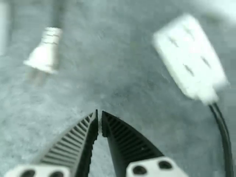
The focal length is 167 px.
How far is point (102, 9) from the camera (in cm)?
12.4
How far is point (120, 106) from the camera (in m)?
0.131
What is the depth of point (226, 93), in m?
0.122
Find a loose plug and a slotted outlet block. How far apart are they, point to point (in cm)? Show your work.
Loose plug: at (44, 55), depth ≈ 12.7 cm
Slotted outlet block: at (188, 59), depth ≈ 10.8 cm
Gap in the image plane ≈ 10.0 cm
Depth gap = 12.7 − 10.8 = 1.9 cm
Straight-line distance = √(gap in the image plane² + depth gap²) = √(10.0² + 1.9²) = 10.2 cm
